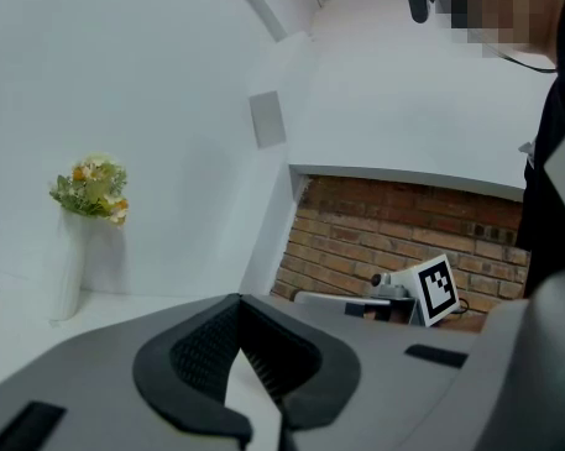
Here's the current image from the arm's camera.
The camera sees the spot at pixel (270, 262) at a depth of 796 millimetres.
The depth of the spot at pixel (139, 257) is 451 millimetres.
Judging by eye, the spot at pixel (108, 116) is 289 millimetres from the camera.
Seen from the camera, the spot at pixel (141, 126) lies at a depth of 374 millimetres.
Looking at the spot at pixel (277, 266) and the spot at pixel (187, 248), what sits nearer the lens is the spot at pixel (187, 248).
The range from the camera to the spot at pixel (322, 83) is 805 millimetres.
The distance of the spot at pixel (139, 257) from the spot at pixel (270, 262) is about 509 millimetres.
